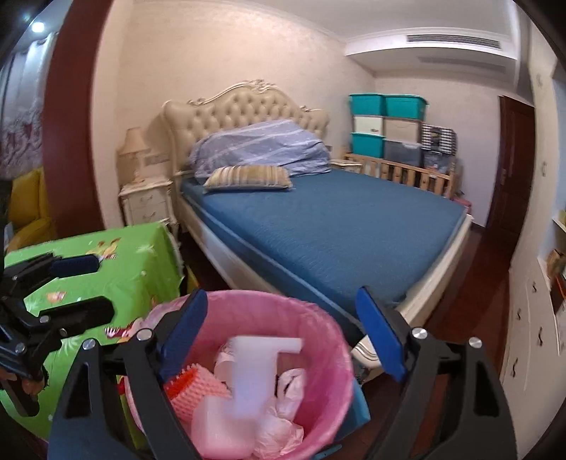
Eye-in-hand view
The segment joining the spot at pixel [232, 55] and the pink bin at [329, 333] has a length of 9 feet.
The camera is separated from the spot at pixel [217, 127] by 6 feet.
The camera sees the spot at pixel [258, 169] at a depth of 4 feet.
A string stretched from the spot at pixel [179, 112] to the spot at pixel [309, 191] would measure 5 feet.
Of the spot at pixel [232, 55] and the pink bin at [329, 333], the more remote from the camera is the spot at pixel [232, 55].
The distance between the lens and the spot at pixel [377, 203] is 4 feet.
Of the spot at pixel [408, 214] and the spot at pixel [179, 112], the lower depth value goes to the spot at pixel [408, 214].
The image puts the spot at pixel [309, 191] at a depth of 4 feet.
